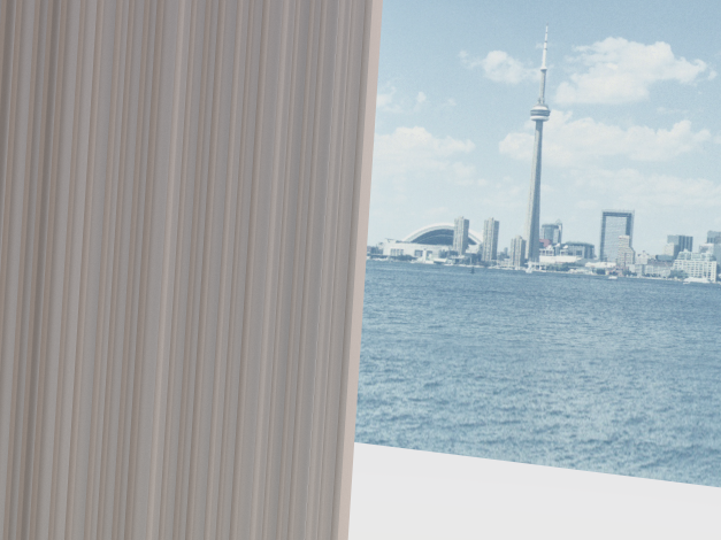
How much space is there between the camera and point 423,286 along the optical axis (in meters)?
32.7

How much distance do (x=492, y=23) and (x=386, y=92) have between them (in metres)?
4.06

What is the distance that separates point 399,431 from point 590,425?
6188 mm

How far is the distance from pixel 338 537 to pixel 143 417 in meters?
0.48

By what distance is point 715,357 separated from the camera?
29402 mm

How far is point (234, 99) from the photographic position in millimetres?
2093

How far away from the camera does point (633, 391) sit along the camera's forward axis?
30.3 meters

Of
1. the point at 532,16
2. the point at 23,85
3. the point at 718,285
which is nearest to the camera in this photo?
the point at 23,85

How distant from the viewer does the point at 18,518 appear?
2047 millimetres

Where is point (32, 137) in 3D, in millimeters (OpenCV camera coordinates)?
(-638, -259, 2037)

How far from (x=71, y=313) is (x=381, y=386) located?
103 ft

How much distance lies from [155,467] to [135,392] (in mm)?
156

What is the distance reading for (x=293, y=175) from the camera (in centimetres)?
213

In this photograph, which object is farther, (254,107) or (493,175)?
(493,175)

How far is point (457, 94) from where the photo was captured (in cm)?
3244

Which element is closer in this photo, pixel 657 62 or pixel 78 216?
pixel 78 216

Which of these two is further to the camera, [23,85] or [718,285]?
[718,285]

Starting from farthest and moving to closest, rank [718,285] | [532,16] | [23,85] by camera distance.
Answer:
[532,16] > [718,285] > [23,85]

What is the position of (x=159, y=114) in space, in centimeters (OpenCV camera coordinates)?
(-40, -31, 208)

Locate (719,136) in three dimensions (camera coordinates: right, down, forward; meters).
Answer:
(10.56, -3.95, 29.48)

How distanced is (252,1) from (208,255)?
0.52 metres

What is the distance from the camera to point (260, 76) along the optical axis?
6.89 feet

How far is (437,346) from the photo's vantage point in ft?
107
